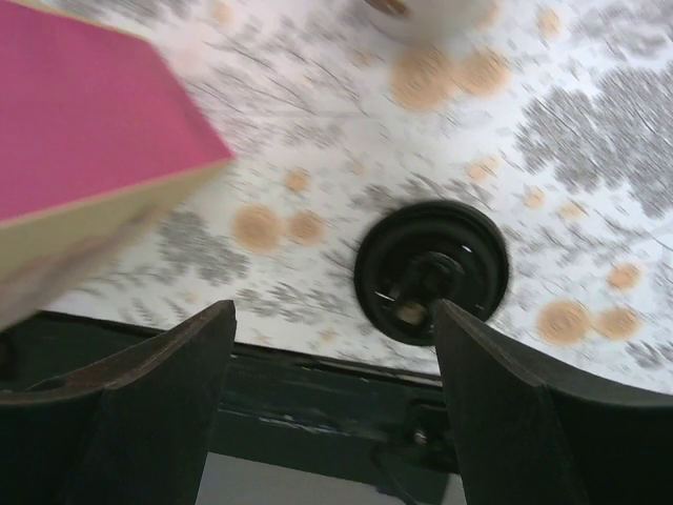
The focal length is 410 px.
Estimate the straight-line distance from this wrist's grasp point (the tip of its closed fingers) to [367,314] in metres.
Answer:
0.094

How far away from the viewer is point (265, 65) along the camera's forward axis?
1.000 ft

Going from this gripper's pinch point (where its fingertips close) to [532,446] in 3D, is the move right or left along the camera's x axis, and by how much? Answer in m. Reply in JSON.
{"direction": "right", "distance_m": 0.037}

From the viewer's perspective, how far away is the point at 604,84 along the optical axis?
27.7 centimetres

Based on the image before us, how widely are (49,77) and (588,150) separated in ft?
1.082

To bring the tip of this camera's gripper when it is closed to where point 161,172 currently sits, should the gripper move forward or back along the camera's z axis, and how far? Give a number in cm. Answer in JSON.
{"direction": "forward", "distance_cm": 8.7}

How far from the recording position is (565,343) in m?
0.335

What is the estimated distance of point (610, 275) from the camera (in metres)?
0.313

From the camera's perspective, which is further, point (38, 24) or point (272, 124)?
point (272, 124)

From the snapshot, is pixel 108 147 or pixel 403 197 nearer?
pixel 108 147

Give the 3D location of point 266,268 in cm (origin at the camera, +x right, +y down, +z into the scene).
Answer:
(-6.0, 1.0, 35.3)

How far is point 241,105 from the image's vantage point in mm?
316

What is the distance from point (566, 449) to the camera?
0.063 m

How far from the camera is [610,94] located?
278mm

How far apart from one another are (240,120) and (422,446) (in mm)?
326

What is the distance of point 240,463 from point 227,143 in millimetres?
317

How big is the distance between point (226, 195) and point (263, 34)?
0.407 ft

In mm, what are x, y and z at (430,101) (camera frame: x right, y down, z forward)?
(67, -112, 296)

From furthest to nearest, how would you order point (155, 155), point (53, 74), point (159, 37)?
point (159, 37), point (155, 155), point (53, 74)

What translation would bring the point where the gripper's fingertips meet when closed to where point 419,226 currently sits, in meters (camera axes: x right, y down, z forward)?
(0.044, -0.035, 0.068)

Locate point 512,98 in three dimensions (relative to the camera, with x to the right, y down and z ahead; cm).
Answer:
(12.3, -11.1, 28.8)

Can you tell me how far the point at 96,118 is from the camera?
20.9 centimetres

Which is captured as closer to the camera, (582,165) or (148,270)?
(582,165)

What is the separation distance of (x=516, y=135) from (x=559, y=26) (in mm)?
72

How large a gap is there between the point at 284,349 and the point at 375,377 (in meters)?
0.087

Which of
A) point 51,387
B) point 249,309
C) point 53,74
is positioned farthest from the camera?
point 249,309

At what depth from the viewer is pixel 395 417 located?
381mm
